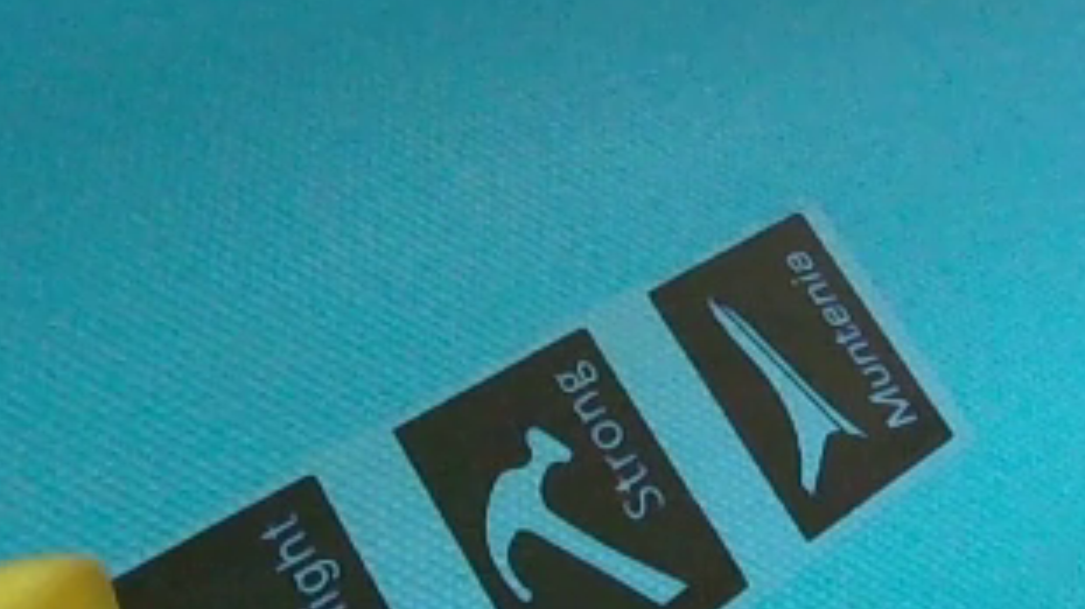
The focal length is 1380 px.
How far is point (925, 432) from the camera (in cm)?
13.6
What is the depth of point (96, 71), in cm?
12.2
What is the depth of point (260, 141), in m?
0.12
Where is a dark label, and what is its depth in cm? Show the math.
Position in the image: (593, 551)
Opposite edges: (478, 574), (668, 462)
Span in pixels = √((668 - 478)² + (574 - 462)²) = 221 px
Real span ≈ 2.0 cm
Distance = focal length · real span / span in pixels = 1380 · 2.0 / 221 = 12.5 cm
